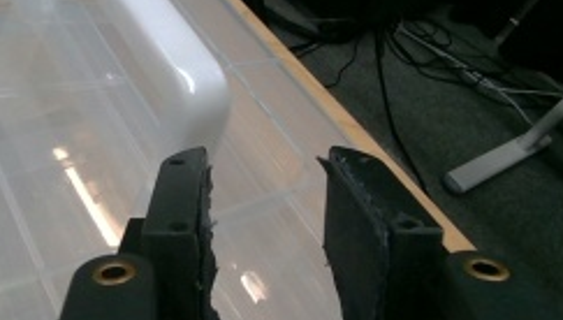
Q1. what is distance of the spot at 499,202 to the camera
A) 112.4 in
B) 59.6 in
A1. B) 59.6 in

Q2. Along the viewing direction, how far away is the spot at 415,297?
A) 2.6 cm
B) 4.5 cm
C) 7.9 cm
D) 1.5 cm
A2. C) 7.9 cm

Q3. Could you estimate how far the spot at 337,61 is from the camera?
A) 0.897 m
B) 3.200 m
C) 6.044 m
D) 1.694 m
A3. D) 1.694 m

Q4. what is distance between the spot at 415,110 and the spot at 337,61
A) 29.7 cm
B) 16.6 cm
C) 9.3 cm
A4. A) 29.7 cm

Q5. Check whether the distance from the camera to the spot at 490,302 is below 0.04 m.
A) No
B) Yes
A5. A) No

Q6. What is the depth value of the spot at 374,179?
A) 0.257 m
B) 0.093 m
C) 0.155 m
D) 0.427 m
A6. B) 0.093 m

